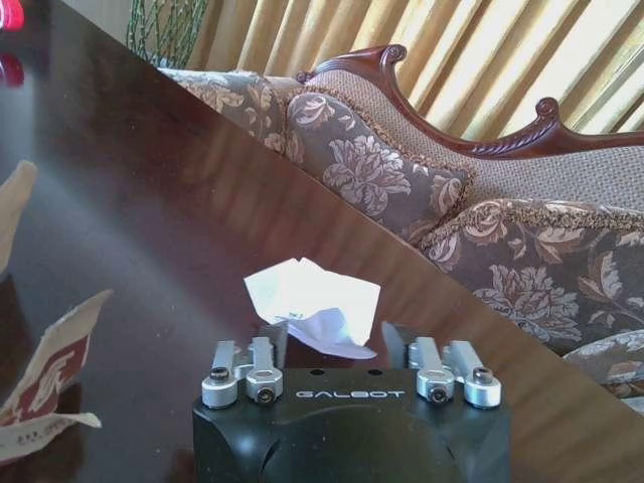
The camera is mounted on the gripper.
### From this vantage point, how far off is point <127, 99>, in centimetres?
40.2 cm

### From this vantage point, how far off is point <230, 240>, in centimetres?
29.2 cm

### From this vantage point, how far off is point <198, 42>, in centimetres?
247.1 cm

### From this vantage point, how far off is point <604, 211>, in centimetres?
110.2 cm

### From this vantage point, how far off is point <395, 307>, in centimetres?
31.0 cm

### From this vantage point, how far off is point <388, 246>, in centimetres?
38.2 cm

